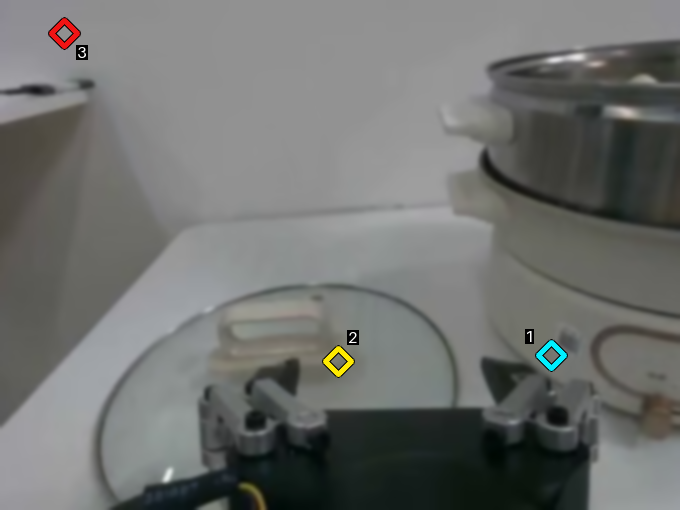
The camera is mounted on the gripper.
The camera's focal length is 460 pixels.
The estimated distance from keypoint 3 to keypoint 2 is 0.591 m.
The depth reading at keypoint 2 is 0.371 m.
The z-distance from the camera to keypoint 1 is 0.321 m.
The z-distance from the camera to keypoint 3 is 0.633 m.
